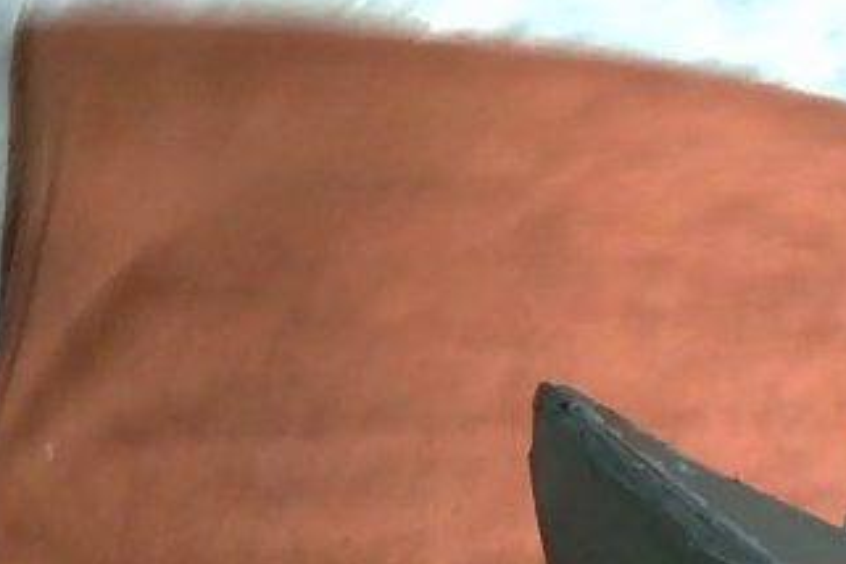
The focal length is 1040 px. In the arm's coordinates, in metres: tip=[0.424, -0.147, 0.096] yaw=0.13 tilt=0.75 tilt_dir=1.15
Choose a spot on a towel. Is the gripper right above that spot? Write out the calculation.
Towel: at (441, 509)
Where the gripper would land: (89, 270)
Error right in the image ≈ 0.095 m
Error up in the image ≈ -0.077 m
Image right, in the arm's axes = (cos(yaw), sin(yaw)) = (cos(0.13), sin(0.13)) = (0.992, 0.130)
Image up, in the arm's axes = (-sin(yaw), cos(yaw)) = (-0.130, 0.992)
Move = error right × image right + error up × image up = 0.095 × (0.992, 0.130) + (-0.077) × (-0.130, 0.992) = (0.104, -0.064) m
New position = tip + move = (0.424, -0.147) + (0.104, -0.064) = (0.528, -0.211) m
Distance to move = √(0.104² + (-0.064)²) = 0.122 m
Lined up (within 0.02 m)? 0.122 ≥ 0.02, so no
